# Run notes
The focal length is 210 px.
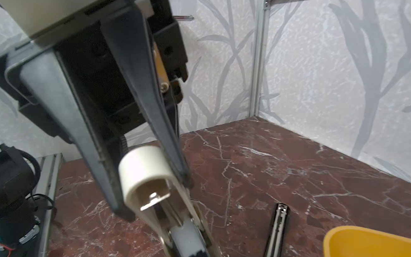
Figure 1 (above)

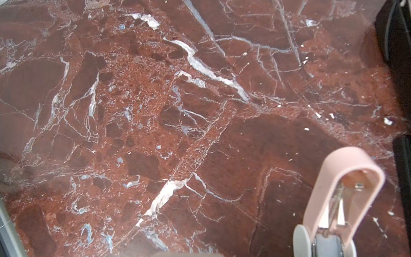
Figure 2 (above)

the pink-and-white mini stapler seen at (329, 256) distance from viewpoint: 0.132 meters
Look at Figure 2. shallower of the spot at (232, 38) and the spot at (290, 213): The spot at (290, 213)
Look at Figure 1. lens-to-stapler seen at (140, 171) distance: 0.075 meters
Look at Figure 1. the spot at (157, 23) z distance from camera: 0.129 meters
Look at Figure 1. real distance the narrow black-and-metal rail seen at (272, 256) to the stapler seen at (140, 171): 0.288 meters
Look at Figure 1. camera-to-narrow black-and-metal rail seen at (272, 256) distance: 0.290 meters
